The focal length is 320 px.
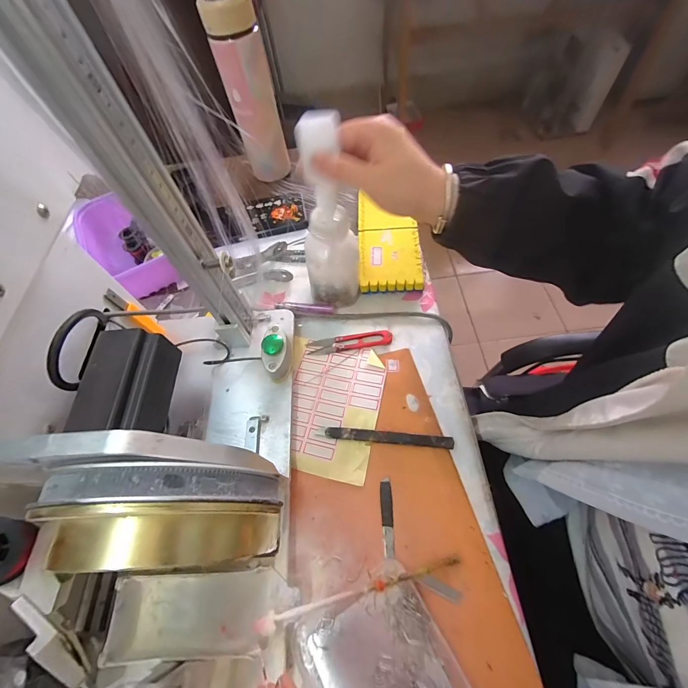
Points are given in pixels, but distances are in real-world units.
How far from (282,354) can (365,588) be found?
0.715ft

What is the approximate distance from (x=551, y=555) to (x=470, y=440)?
0.468 feet

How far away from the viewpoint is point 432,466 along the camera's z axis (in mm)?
314

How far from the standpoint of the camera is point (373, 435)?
332mm

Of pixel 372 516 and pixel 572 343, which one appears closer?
pixel 372 516

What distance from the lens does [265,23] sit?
4.215 feet

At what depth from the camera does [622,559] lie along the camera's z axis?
0.774ft

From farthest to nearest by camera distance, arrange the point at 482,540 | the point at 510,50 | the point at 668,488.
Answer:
the point at 510,50, the point at 482,540, the point at 668,488

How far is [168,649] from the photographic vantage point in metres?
0.247

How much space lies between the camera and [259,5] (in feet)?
3.972

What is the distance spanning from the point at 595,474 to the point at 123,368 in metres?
0.373

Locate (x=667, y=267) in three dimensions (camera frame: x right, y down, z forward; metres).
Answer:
(0.213, -0.050, 0.213)

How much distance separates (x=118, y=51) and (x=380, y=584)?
45.97 inches

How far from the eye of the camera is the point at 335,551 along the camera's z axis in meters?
0.294

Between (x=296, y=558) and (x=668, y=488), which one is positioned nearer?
(x=668, y=488)

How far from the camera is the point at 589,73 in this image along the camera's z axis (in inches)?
59.04

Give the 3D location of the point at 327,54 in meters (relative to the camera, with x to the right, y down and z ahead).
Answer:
(-0.082, -1.424, 1.595)

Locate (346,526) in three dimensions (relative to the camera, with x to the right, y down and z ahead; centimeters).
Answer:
(0.3, 17.0, 30.3)

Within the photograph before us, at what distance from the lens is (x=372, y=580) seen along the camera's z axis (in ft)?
0.878

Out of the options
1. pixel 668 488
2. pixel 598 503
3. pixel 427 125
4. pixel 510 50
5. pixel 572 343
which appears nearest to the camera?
pixel 668 488

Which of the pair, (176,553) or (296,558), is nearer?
(176,553)

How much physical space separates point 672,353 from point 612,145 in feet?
7.415

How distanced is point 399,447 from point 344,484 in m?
0.066
